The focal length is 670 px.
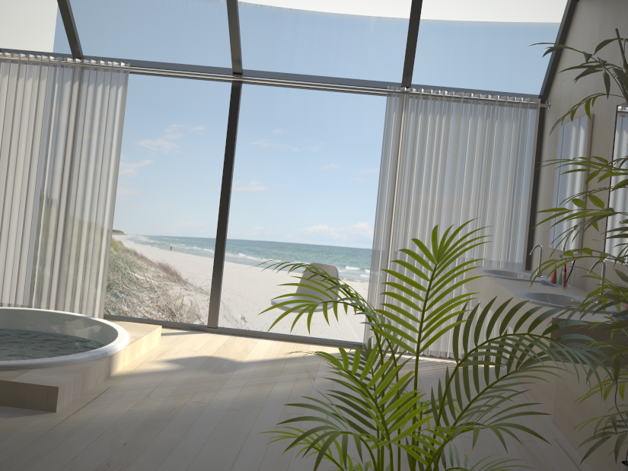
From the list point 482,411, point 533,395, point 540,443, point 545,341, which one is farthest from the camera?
point 533,395

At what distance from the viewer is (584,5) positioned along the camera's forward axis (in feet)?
14.5

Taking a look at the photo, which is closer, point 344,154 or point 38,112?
point 38,112

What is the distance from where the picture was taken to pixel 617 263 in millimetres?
3507

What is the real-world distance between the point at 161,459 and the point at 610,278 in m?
2.43

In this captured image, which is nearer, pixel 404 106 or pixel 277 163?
pixel 404 106

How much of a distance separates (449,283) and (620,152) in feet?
6.47

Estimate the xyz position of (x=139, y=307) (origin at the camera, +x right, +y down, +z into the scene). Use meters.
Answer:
(-3.89, 1.60, 15.29)

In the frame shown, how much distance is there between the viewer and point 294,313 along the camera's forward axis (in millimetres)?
15882

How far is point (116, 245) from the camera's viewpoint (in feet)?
49.1

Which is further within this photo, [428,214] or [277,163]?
[277,163]

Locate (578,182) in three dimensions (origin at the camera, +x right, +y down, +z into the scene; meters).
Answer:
(1.66, -0.34, 4.20)

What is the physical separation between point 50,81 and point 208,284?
1049 centimetres

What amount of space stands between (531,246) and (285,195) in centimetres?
1075

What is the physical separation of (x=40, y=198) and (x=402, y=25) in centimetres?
1163

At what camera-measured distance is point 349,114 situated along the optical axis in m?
15.6

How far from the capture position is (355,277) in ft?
51.6

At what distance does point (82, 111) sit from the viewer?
5.46 metres

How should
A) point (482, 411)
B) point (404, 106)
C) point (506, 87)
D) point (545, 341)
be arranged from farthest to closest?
point (506, 87), point (404, 106), point (545, 341), point (482, 411)

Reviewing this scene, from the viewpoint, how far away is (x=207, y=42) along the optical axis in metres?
15.2

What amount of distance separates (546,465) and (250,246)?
1274cm

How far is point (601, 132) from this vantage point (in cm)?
389

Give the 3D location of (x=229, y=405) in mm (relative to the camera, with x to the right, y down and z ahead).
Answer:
(-458, 918, 3753)
